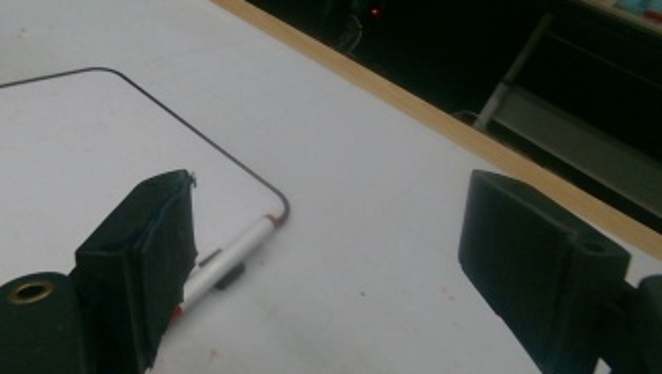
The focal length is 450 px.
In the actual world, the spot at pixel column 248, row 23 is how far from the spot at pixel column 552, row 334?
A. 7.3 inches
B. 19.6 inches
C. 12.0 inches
B.
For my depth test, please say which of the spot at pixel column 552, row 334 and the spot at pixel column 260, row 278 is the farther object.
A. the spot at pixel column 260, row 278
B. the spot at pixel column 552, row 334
A.
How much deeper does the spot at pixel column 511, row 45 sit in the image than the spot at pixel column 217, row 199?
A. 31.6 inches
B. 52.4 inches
B.
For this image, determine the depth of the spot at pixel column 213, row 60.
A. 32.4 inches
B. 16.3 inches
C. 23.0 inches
B.
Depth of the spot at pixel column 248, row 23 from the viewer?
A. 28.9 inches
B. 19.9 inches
B.
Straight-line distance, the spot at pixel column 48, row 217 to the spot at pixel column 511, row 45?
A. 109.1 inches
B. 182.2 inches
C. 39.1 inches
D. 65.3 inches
D.
